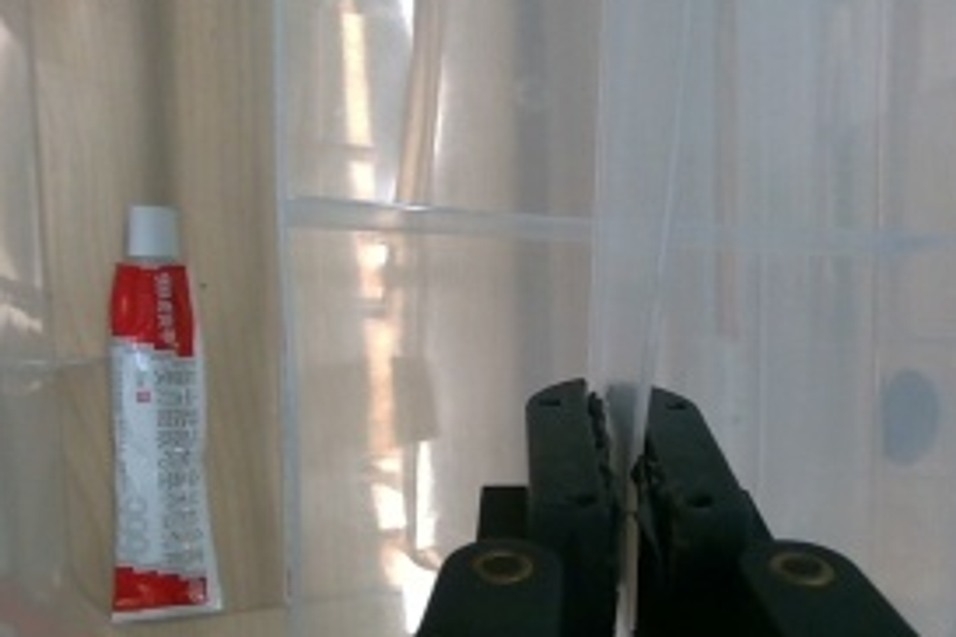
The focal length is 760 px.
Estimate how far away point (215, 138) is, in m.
0.230
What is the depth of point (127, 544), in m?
0.226
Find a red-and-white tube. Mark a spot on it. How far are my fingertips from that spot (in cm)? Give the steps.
Where the fingertips would meet: at (597, 453), depth ≈ 11.2 cm
Red-and-white tube: at (162, 442), depth ≈ 22.5 cm
Ahead = object depth − fingertip depth = 22.5 − 11.2 = 11.3 cm
Right of the fingertips ≈ -12.0 cm
Down from the fingertips ≈ 0.5 cm
Straight-line distance = √(ahead² + right² + down²) = √(11.3² + (-12.0)² + 0.5²) = 16.5 cm
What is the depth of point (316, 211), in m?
0.238
